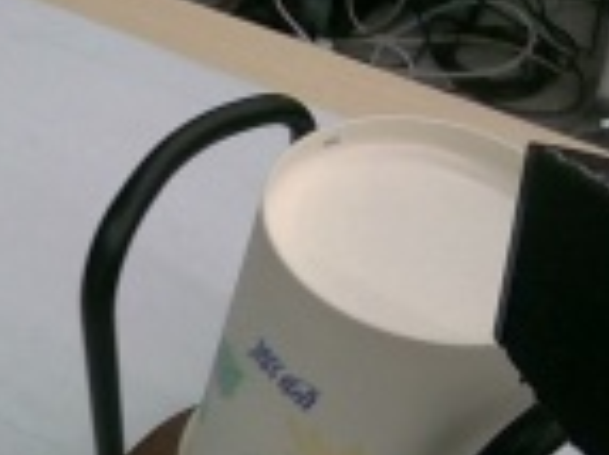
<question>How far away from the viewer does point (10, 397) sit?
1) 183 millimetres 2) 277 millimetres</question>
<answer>2) 277 millimetres</answer>
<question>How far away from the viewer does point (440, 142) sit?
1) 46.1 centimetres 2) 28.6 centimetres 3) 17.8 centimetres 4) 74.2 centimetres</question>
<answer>3) 17.8 centimetres</answer>
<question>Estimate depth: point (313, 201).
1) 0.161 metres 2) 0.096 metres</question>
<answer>1) 0.161 metres</answer>
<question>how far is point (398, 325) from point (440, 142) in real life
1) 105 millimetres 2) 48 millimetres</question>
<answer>2) 48 millimetres</answer>
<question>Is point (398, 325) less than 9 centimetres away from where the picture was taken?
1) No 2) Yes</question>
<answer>1) No</answer>
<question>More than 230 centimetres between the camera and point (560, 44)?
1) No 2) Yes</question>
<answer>1) No</answer>
